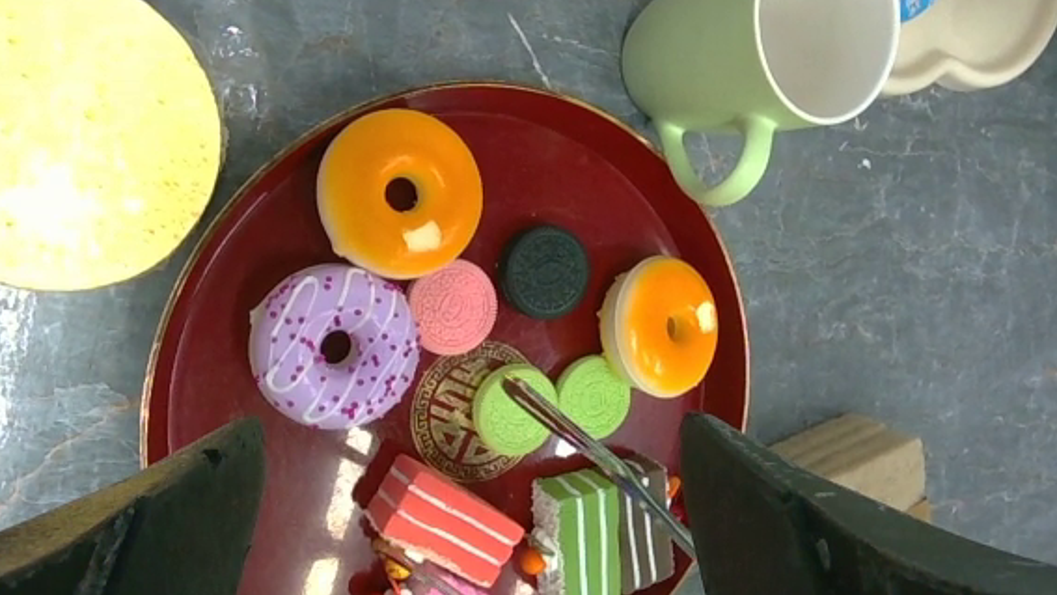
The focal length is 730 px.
Moving the pale-green mug over to the purple donut @ (x=332, y=342) requires a horizontal shift in the frame to the left.
direction to move the pale-green mug to reach the red cake slice, left or right: left
The vertical direction in the picture that takes the yellow disc to the red cake slice is down.
The horizontal direction the pale-green mug must move in the image to reach the yellow disc is left.
